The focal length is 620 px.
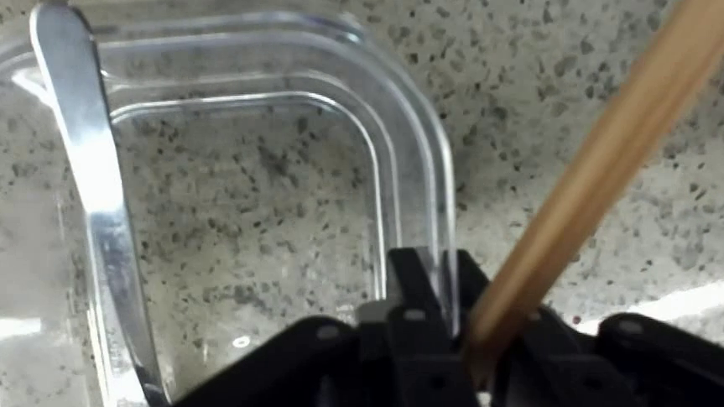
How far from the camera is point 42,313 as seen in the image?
0.693ft

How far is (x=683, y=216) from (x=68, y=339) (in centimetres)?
21.2

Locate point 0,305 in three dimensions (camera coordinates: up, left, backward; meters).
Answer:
(-0.036, 0.129, -0.211)

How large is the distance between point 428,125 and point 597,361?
109 millimetres

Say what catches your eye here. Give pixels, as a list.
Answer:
- metal utensil (91,149)
- glass bowl (256,18)
- wooden stick (607,158)

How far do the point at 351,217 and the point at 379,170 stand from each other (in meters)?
0.018

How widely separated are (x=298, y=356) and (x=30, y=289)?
145 mm

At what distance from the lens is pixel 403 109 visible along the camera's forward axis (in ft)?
0.654

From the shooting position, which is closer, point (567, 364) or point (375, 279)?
point (567, 364)

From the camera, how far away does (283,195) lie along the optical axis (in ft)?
0.675

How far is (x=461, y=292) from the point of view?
15.2cm

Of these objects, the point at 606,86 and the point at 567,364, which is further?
the point at 606,86

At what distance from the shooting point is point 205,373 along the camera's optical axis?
216mm

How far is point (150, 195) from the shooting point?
0.208 meters

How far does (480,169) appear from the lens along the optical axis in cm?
20.2

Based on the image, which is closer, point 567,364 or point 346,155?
point 567,364

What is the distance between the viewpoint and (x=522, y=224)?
0.204 metres

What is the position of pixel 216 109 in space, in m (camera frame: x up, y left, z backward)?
(0.031, 0.048, -0.202)
